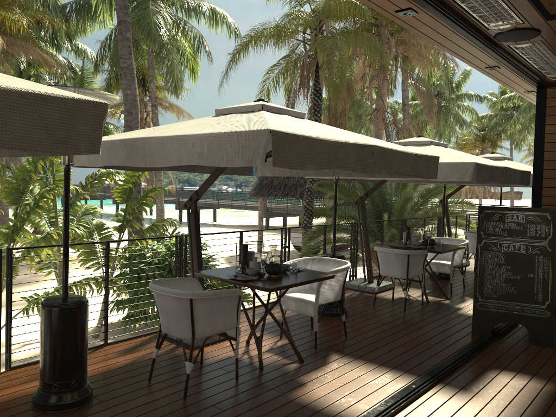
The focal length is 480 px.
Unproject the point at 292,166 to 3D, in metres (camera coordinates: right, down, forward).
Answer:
(0.09, -0.20, 2.88)

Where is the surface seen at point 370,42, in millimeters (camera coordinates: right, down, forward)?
(2486, -4248, 13006)

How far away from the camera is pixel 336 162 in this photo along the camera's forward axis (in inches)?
126

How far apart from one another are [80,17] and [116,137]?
21050 mm

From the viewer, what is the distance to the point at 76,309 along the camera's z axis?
10.7 ft

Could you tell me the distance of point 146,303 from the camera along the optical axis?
10206 mm

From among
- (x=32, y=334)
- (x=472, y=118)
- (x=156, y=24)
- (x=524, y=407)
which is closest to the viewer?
(x=524, y=407)

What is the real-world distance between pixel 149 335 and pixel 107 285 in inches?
29.2

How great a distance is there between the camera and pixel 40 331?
3.27 metres

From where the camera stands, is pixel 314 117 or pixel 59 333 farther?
pixel 314 117

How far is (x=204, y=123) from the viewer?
3743mm

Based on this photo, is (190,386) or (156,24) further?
(156,24)

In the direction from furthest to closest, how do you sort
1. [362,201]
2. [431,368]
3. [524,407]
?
[362,201] → [431,368] → [524,407]

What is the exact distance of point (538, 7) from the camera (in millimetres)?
3672

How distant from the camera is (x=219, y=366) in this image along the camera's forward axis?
13.5 feet

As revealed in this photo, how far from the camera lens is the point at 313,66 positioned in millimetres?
13192

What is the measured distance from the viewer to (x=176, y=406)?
3.33 meters

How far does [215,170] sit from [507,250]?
10.7 feet

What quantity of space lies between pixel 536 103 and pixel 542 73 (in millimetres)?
715

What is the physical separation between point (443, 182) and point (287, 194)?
592 inches

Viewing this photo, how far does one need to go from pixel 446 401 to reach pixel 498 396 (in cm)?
46

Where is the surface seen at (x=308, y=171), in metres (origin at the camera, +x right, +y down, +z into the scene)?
(0.35, -0.32, 5.51)

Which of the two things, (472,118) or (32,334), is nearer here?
(32,334)
